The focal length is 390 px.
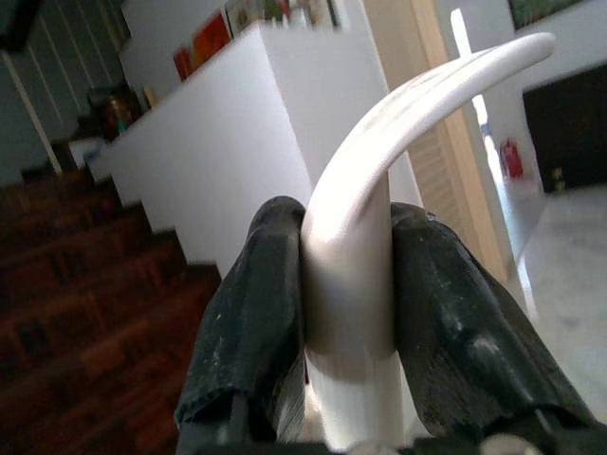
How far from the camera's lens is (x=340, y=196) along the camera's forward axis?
0.069 metres

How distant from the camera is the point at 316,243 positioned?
0.071 metres

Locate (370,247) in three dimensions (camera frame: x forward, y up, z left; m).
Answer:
(0.072, -0.005, -0.012)

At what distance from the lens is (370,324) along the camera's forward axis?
0.077 meters

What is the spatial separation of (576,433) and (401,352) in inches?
1.19

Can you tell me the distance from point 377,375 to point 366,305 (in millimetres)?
19

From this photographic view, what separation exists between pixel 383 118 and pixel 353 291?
3.2 cm

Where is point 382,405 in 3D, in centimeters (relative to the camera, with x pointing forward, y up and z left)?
(8.6, -4.1, -1.8)

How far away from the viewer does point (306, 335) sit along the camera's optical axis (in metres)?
0.079

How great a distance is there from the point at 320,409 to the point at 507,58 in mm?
81

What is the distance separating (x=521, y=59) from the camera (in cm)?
6.1

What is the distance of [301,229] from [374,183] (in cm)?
1.7

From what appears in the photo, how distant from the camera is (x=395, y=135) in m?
0.066

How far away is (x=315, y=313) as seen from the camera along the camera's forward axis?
0.076 m

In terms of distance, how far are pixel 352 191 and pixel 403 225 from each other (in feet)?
0.046

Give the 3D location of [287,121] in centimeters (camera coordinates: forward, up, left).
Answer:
(95.0, 25.0, 3.9)

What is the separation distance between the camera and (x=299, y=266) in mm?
70

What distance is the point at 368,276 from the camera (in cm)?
7.3
